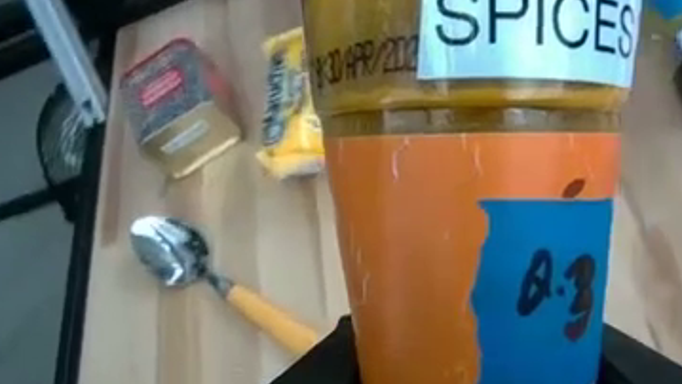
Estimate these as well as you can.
[request] Which has the larger distance to the camera, the orange ground-turmeric jar at pixel x=470, y=191 or point x=37, y=2?
[reply] Point x=37, y=2, it's more distant.
[request] Distance of point x=8, y=327 from the lens (millimeters)?
[reply] 1750 mm.
[request] Need to know the nearer one: point x=589, y=284 or point x=251, y=312.
[reply] It looks like point x=589, y=284 is nearer.
[request] i need the depth for point x=610, y=63
(in millimeters)
[reply] Maybe 70 mm.
[request] Is the gap between the camera and point x=403, y=84 smaller than 30 mm? (yes/no)
[reply] No
[request] How far from the camera would you say point x=397, y=145 is (millimeters)?
[reply] About 71 mm.
